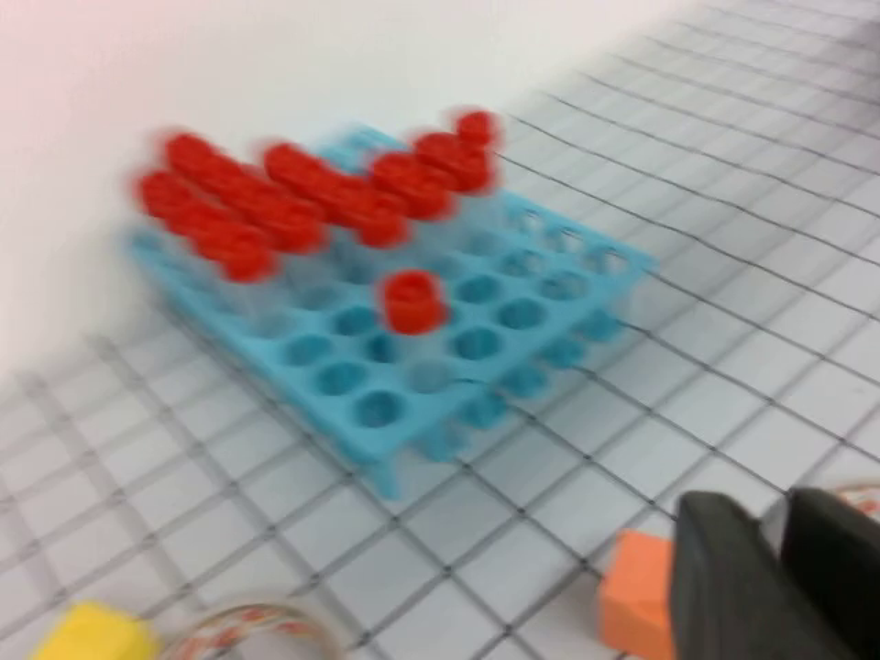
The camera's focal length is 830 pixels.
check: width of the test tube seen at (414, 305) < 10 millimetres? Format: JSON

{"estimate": false}

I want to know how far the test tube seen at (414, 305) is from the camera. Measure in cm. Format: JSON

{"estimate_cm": 37}

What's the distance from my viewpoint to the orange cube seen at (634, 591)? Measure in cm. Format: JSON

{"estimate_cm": 33}

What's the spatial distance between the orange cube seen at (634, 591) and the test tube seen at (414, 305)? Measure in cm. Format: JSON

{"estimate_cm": 15}

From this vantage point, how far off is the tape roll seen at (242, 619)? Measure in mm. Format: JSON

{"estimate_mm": 367}

